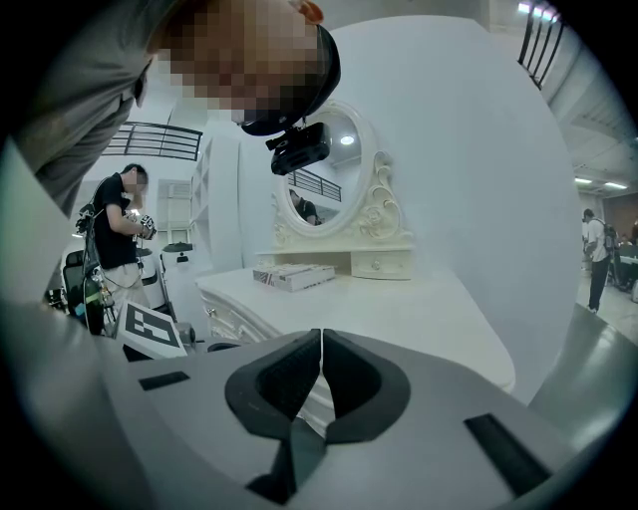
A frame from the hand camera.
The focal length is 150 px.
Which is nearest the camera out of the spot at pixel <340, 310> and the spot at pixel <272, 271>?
the spot at pixel <340, 310>
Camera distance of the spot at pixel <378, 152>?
45.3 cm
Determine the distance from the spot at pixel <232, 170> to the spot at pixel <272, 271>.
114.9 cm
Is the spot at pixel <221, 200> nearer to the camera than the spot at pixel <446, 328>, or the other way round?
the spot at pixel <446, 328>
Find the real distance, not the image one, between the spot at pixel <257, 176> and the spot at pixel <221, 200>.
36.0 cm
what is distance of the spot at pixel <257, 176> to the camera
94.1 cm
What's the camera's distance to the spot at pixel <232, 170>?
105.7 cm
